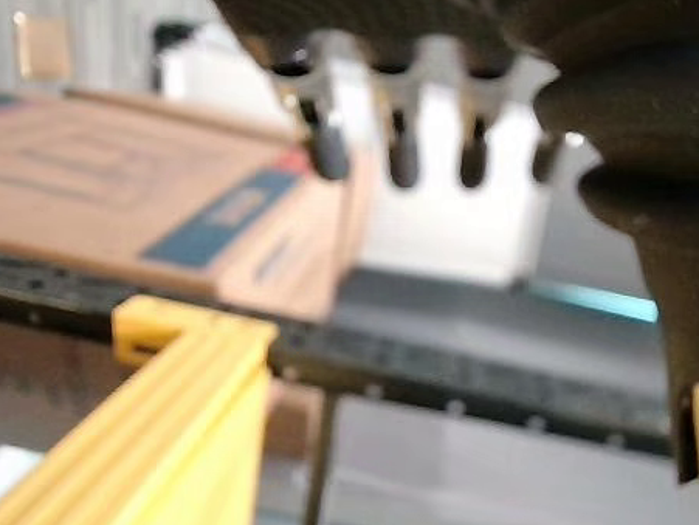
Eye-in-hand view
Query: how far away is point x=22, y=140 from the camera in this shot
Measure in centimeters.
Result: 73.4 centimeters
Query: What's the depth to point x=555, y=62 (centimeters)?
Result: 6.5 centimeters
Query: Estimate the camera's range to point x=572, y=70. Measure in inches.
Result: 2.5 inches
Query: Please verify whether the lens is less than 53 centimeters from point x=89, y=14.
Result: no
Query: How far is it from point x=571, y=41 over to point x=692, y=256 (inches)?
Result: 1.3 inches
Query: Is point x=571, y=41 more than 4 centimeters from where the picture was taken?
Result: yes
